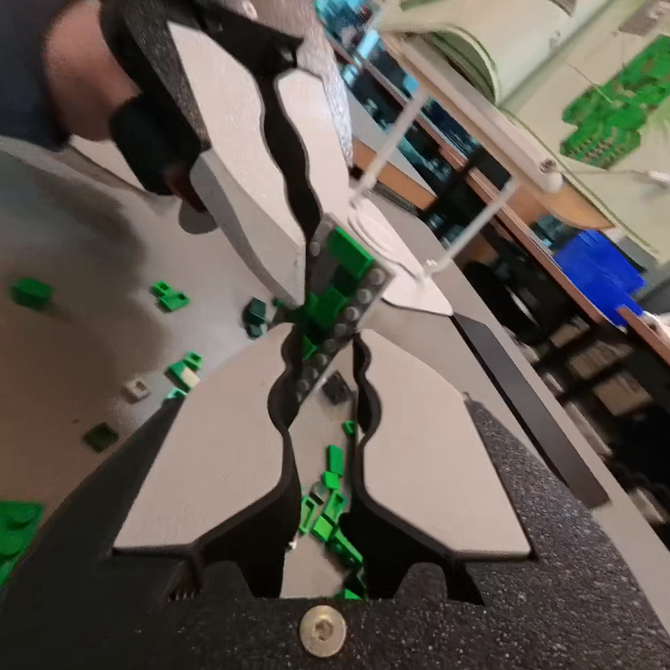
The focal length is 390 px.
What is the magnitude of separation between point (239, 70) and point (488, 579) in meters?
0.160

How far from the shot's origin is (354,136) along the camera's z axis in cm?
59.3

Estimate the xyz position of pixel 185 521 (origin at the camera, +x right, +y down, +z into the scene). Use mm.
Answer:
(-25, 32, 63)

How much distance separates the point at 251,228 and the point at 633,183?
1.144 ft

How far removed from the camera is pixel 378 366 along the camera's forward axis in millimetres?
105

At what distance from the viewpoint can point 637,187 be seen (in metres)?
0.332

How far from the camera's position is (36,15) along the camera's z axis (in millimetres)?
157

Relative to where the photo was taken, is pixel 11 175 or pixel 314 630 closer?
pixel 314 630

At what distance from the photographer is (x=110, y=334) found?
0.549 feet

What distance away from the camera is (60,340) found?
15.1cm

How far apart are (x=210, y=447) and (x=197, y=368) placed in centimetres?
11.1

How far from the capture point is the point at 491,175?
7.471 ft

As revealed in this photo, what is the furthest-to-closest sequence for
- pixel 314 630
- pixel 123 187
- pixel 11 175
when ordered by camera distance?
pixel 123 187, pixel 11 175, pixel 314 630

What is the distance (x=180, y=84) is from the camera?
0.398 feet

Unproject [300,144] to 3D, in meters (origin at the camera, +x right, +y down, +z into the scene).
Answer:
(-0.013, -0.069, 0.148)

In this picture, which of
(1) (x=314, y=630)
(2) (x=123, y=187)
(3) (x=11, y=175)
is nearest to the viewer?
(1) (x=314, y=630)

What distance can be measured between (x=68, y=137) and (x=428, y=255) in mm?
503

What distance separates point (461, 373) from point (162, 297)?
0.291 m

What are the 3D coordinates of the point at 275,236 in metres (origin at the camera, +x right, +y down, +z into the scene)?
(-0.020, -0.032, 0.131)

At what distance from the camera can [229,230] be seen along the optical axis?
13.3 cm

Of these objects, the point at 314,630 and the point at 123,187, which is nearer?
the point at 314,630

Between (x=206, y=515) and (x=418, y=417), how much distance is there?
0.049 metres
